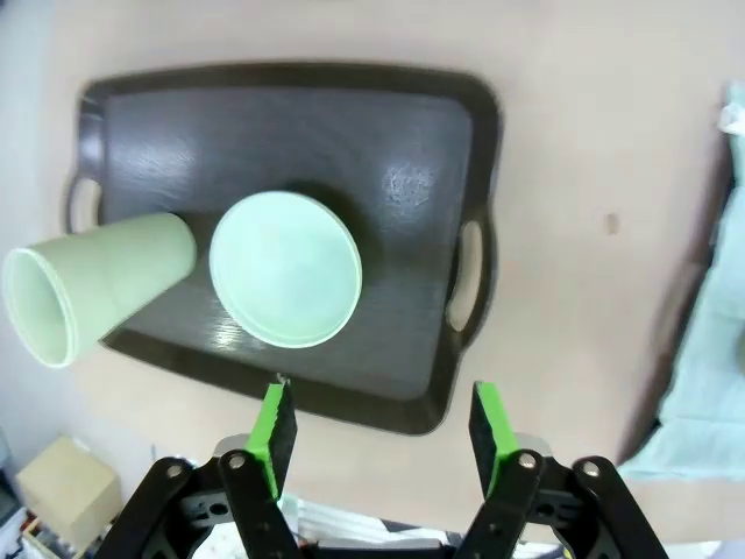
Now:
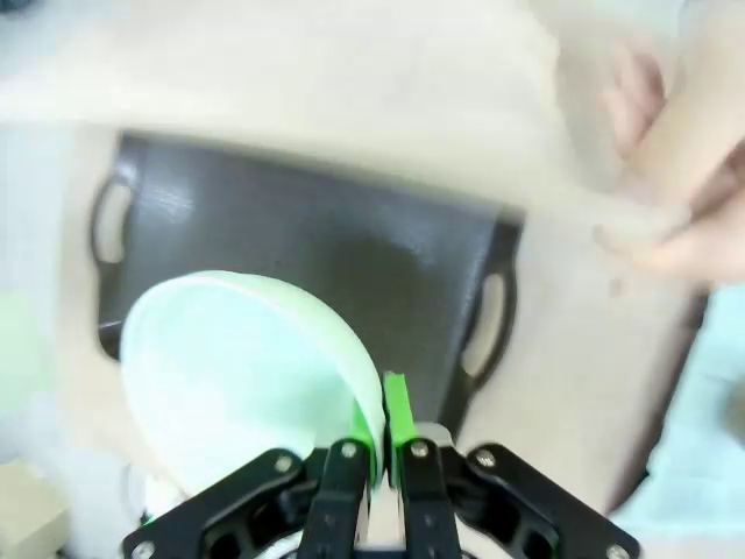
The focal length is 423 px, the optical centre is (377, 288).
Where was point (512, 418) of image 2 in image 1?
[508, 369]
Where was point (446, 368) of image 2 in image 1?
[433, 325]
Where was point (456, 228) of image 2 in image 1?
[425, 174]
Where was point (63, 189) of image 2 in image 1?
[39, 189]
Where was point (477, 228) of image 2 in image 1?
[448, 171]
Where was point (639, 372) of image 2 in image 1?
[643, 314]
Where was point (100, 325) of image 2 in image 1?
hidden
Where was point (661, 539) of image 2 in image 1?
[678, 484]
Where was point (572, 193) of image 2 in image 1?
[552, 123]
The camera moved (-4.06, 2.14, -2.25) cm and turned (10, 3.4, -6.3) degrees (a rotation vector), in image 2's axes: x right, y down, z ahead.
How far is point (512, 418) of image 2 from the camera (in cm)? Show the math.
In image 1: (508, 369)
Lens distortion: too large to triangulate
Estimated depth ~ 35.1 cm
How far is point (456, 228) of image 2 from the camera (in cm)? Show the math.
In image 1: (425, 174)
Lens distortion: small
With the camera's turn undone = (425, 174) rotated by (-10, -3.4, 6.3) degrees = (406, 255)
Parallax in x = 406 - 456 = -50 px
Pixels from centre = 406 - 377 = 29 px
Depth = (focal length * move right - pixels from centre * move ahead) / parallax = (423 * (-4.06) - 29 * (-2.25)) / (-50) = (-1717.38 - (-65.25)) / (-50) = -1652.13 / (-50) = 33.0 cm
